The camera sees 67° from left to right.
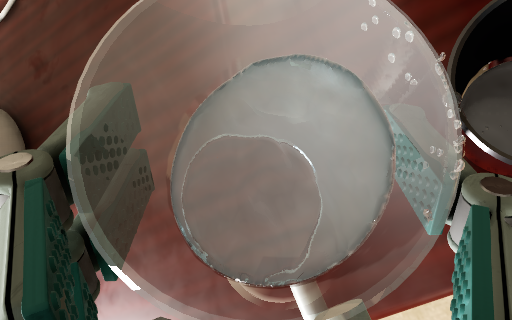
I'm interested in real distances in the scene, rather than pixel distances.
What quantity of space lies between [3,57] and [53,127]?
12.2 cm

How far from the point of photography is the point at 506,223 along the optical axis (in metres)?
0.088

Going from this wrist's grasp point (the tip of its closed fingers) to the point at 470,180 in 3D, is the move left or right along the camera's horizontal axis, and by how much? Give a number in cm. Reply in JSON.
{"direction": "right", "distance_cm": 5.1}

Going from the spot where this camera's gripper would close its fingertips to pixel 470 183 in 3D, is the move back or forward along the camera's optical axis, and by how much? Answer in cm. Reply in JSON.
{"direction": "back", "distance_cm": 3.7}

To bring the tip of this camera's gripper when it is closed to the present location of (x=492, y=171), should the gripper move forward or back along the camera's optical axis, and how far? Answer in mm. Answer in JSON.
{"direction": "forward", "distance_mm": 79}

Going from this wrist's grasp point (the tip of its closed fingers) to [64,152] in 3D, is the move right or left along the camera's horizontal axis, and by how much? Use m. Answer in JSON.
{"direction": "left", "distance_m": 0.048}

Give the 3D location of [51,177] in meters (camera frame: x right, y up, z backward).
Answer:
(-0.047, -0.004, -0.090)

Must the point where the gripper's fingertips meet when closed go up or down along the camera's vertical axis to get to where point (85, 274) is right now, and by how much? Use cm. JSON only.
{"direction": "down", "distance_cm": 3.4}

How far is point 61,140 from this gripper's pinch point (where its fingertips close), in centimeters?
6.2

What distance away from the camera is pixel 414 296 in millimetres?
236

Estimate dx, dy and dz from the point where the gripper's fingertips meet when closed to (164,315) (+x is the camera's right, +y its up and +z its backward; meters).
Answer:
(-0.075, -0.128, -0.178)

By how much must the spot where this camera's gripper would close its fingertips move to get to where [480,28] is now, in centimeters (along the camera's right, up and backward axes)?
(8.5, 4.7, -1.7)

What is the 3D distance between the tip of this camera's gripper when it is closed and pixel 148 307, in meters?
0.241

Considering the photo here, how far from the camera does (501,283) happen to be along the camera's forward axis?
0.071m

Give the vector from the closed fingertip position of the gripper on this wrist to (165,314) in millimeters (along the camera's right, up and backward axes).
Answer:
(-74, -127, -178)

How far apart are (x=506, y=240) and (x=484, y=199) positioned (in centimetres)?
1.1

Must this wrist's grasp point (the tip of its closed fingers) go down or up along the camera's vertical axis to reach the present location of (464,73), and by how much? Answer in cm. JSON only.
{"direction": "up", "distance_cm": 3.6}

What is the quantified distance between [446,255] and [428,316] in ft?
3.230

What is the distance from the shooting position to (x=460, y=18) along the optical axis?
0.239 meters

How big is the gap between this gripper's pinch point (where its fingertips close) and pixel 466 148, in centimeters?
11.2
